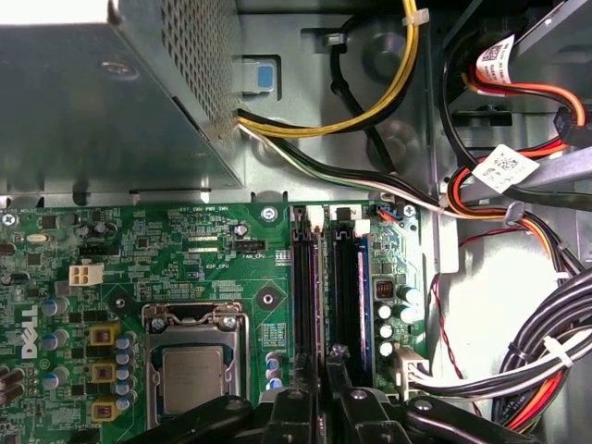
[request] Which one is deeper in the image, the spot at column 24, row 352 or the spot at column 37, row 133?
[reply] spot at column 24, row 352
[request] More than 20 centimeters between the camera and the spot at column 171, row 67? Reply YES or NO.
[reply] NO.
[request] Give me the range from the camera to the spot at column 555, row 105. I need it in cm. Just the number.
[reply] 18.5
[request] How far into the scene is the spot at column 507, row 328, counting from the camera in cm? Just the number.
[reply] 20.4
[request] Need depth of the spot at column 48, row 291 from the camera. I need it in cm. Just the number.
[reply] 18.5
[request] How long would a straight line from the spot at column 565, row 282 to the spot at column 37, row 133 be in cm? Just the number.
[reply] 18.7
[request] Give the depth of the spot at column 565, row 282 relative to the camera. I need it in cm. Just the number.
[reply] 14.3
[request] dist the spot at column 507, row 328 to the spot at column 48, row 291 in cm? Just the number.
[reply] 24.7
